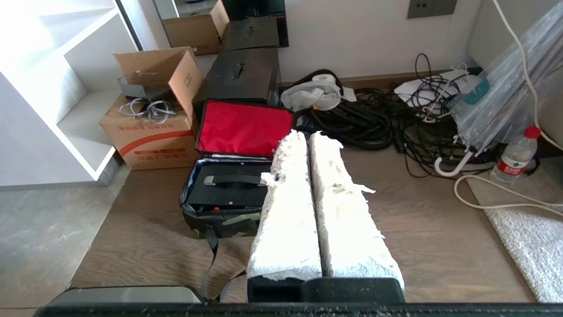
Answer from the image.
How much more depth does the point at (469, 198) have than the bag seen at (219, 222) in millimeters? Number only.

113

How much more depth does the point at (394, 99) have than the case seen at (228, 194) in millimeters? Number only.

423

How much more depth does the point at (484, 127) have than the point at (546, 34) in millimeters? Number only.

116

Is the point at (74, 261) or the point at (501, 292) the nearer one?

point at (501, 292)

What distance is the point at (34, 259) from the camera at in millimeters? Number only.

867

